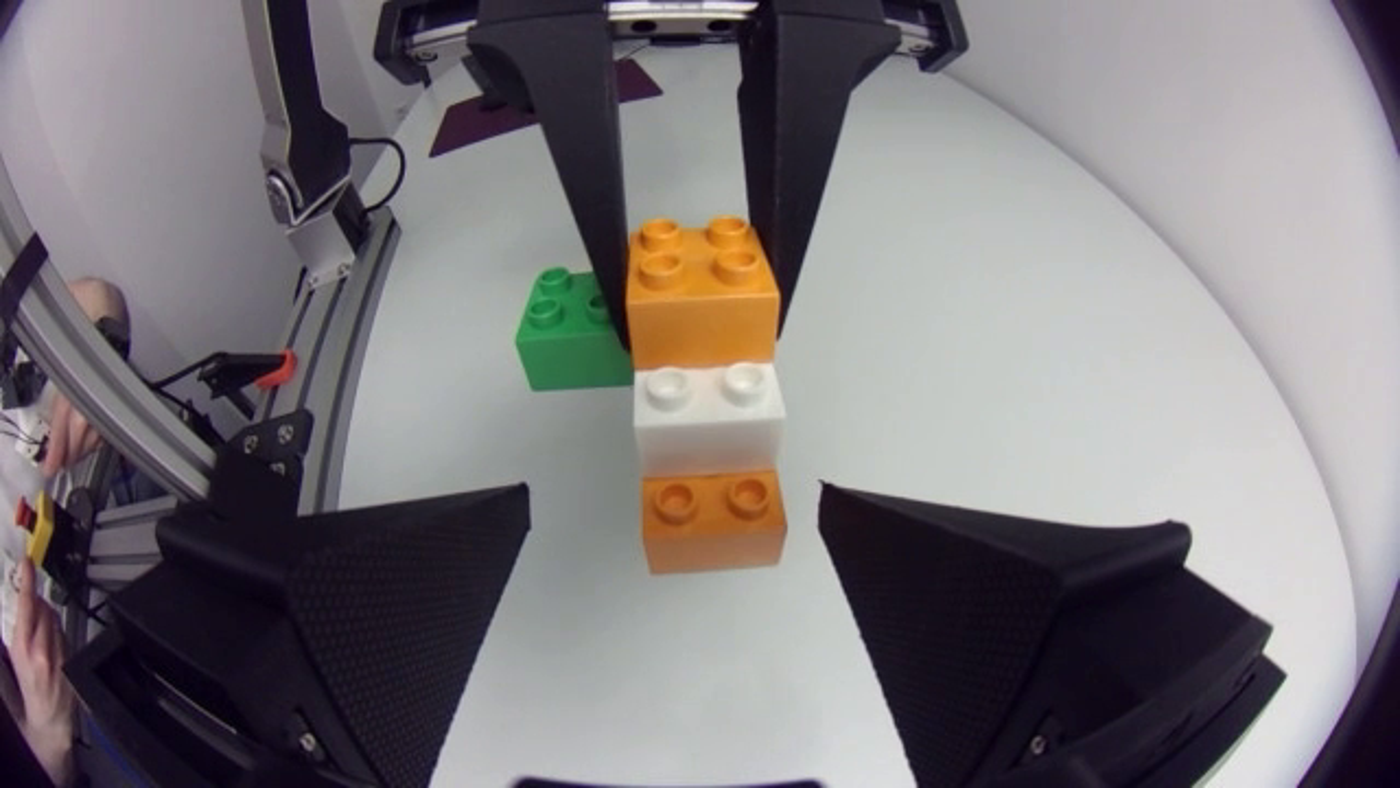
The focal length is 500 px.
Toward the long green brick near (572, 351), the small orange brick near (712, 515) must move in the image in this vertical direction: up.
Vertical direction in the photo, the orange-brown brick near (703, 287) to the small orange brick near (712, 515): down.
